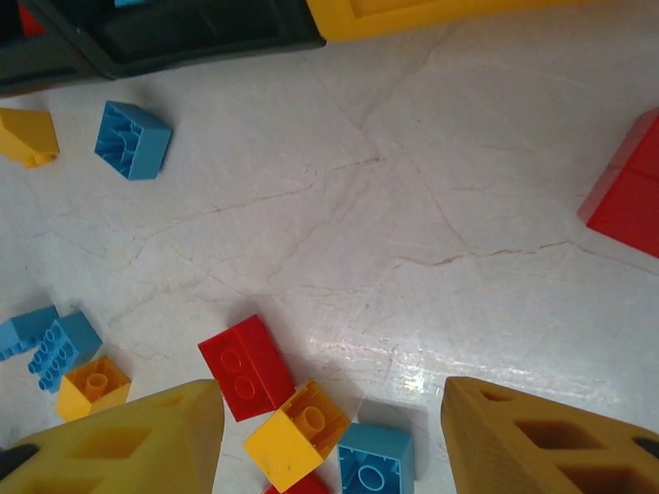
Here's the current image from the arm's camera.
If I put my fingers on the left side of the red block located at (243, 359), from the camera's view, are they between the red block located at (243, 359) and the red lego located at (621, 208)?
no

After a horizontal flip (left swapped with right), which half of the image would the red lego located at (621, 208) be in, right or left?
left

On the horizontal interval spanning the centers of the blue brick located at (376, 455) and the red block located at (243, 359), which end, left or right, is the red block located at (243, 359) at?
left

